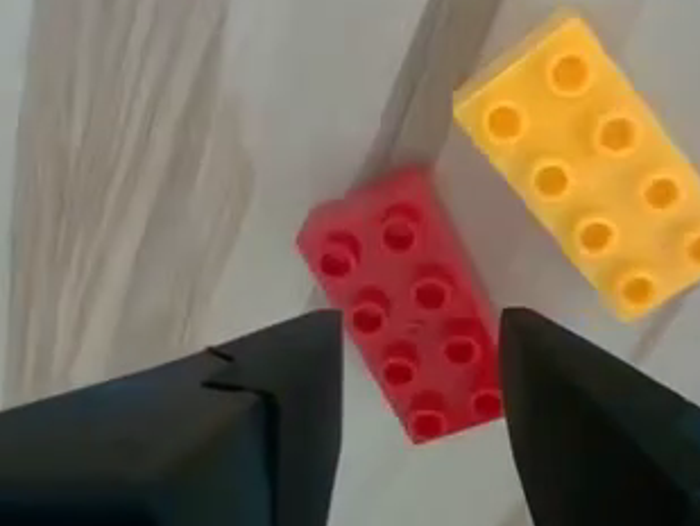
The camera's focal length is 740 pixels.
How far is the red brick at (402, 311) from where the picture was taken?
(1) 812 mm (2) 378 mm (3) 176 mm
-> 3
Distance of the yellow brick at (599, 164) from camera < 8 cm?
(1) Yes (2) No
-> 2
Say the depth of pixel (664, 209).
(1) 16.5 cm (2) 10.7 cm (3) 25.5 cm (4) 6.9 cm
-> 1
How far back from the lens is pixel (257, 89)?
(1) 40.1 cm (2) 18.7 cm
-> 2
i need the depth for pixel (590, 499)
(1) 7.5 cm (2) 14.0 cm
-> 1
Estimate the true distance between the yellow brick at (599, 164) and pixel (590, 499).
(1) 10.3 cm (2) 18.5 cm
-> 1
